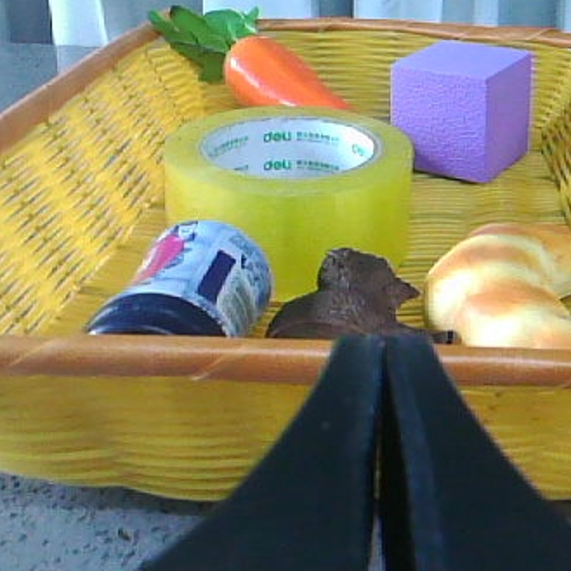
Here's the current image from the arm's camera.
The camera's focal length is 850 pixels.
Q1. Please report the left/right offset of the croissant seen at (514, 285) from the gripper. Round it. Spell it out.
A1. four centimetres right

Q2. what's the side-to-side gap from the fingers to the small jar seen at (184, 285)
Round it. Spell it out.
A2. seven centimetres left

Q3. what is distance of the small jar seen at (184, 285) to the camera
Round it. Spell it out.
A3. twenty-seven centimetres

